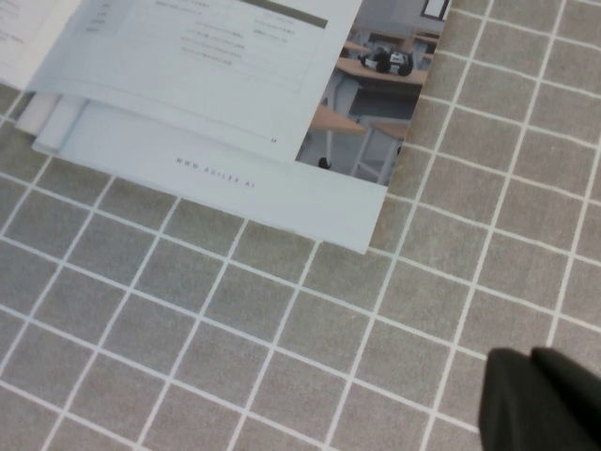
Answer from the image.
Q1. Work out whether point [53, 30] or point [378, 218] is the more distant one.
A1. point [53, 30]

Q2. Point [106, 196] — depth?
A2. roughly 376 mm

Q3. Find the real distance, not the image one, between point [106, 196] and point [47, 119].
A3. roughly 70 mm

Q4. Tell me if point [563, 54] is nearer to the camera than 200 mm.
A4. no

